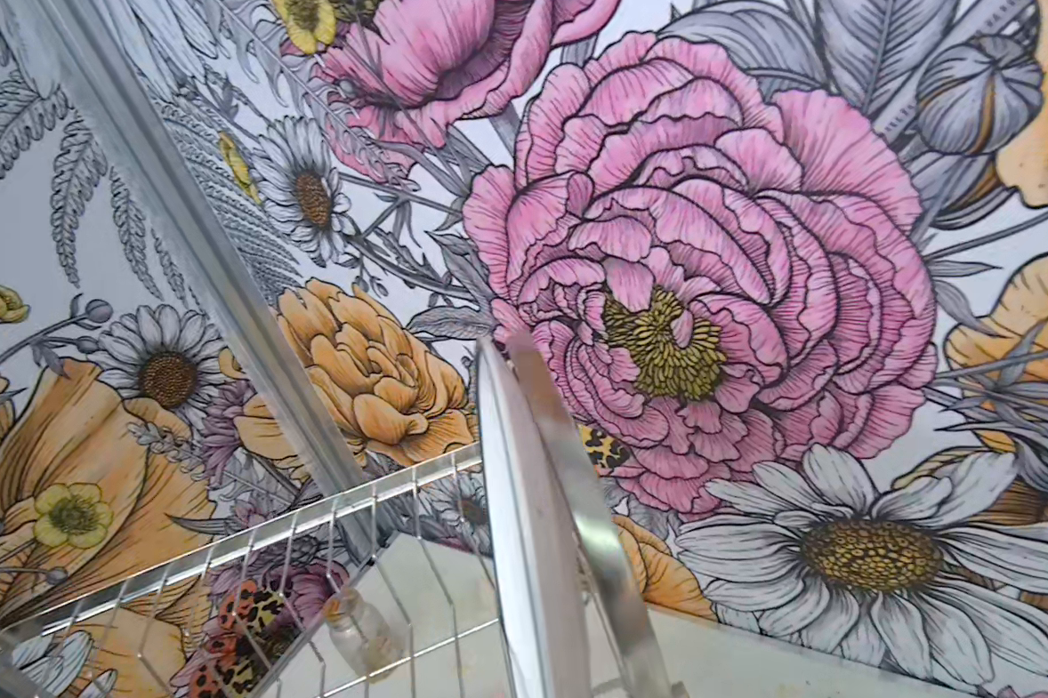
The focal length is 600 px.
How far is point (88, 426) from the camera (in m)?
0.54
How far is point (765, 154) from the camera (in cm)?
33.7
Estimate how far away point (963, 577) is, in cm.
44.2
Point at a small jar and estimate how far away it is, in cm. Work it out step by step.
Position in the image: (360, 633)
Opposite edges: (333, 596), (389, 671)
Apparent size = √((389 − 333)² + (671 − 596)²) = 94 px
Real size ≈ 9.8 cm
Depth = focal length × real size ÷ apparent size = 600 × 9.8 ÷ 94 = 62.6 cm
